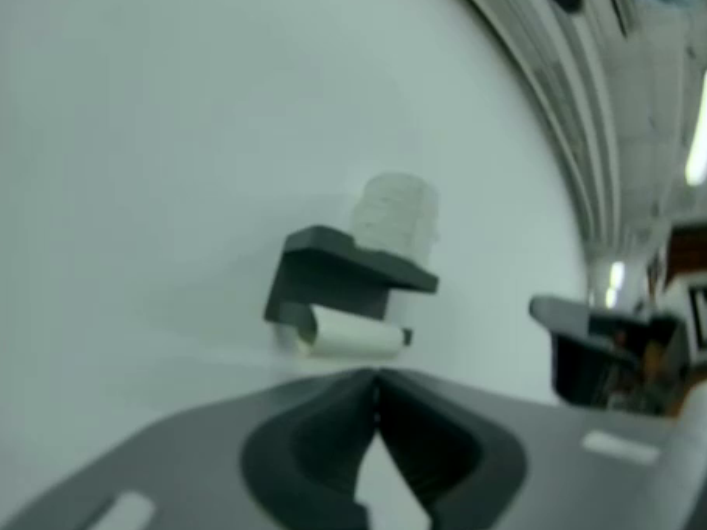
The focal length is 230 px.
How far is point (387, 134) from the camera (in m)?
0.367
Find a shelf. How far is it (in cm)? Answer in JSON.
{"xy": [337, 277], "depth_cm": 29.3}
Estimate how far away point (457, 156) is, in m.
0.485
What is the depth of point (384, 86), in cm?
37.2
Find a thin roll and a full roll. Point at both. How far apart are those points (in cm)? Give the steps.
Thin roll: pixel (353, 339), depth: about 21.6 cm
Full roll: pixel (397, 215), depth: about 24.9 cm
Difference across the image: about 13.2 cm
Depth difference = 24.9 - 21.6 = 3.3 cm
Total distance = sqrt(difference across the image^2 + depth difference^2) = sqrt(13.2^2 + 3.3^2) = 13.6 cm
